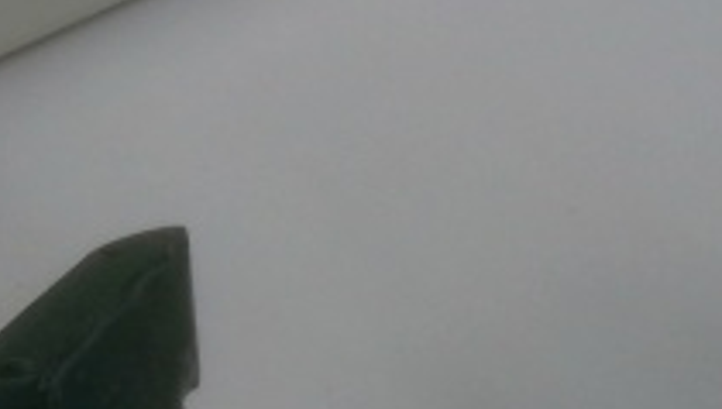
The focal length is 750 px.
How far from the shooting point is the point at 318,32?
0.34 metres

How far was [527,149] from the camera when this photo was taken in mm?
280

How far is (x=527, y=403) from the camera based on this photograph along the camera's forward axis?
0.691 ft

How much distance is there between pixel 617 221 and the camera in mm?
251

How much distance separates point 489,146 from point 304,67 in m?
0.09

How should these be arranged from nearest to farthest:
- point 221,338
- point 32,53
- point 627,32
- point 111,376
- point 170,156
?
1. point 111,376
2. point 221,338
3. point 170,156
4. point 627,32
5. point 32,53

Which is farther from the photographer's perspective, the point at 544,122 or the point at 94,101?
the point at 94,101

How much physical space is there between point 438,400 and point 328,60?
0.17m

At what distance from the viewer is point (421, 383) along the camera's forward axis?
0.717ft

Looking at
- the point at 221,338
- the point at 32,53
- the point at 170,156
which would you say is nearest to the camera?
the point at 221,338

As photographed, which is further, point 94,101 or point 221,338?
point 94,101

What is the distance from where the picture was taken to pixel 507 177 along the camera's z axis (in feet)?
0.89

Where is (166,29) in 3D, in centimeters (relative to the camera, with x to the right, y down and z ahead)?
(-9.0, -8.2, 35.8)

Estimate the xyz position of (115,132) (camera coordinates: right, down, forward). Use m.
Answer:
(-0.099, -0.029, 0.311)

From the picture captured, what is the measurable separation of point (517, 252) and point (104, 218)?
0.490ft

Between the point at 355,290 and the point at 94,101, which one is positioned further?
the point at 94,101

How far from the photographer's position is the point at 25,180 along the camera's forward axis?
298 mm

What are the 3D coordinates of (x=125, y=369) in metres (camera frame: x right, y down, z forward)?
(-0.024, 0.017, 0.080)

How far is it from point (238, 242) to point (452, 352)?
0.282ft

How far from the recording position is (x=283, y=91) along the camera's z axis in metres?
0.32

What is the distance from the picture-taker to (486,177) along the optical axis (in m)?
0.27

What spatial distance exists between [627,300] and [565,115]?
0.09m

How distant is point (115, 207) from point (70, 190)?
0.02 meters
